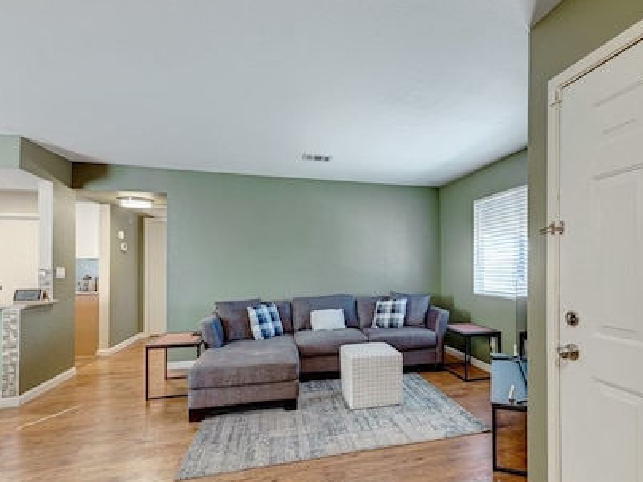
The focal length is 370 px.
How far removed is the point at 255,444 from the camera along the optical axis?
2651 millimetres

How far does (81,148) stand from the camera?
432 cm

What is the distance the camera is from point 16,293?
13.8ft

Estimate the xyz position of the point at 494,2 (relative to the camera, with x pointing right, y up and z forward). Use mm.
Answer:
(833, 1117, 1773)

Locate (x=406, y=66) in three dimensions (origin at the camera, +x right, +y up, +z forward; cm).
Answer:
(55, 106, 236)

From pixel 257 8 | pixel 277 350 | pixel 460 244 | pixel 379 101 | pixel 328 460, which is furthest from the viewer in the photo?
pixel 460 244

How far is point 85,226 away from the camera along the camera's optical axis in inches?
236

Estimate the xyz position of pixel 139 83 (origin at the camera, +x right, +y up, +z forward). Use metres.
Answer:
(-1.17, 1.03, 2.80)

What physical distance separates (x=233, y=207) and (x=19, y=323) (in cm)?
243

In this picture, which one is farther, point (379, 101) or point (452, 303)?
point (452, 303)

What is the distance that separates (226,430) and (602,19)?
337 cm

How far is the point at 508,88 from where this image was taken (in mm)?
2535

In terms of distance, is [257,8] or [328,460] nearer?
[257,8]

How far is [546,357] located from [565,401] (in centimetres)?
22

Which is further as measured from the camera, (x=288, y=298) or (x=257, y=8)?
(x=288, y=298)

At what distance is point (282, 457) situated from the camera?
2438 millimetres

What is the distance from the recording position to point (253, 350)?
12.0 ft

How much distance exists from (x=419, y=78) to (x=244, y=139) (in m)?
1.89

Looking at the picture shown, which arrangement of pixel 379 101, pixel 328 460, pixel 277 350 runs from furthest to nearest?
pixel 277 350
pixel 379 101
pixel 328 460

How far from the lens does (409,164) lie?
14.6 feet

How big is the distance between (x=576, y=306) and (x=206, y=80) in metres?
2.57

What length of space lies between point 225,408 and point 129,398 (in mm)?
1129

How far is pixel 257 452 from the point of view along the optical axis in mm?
2533
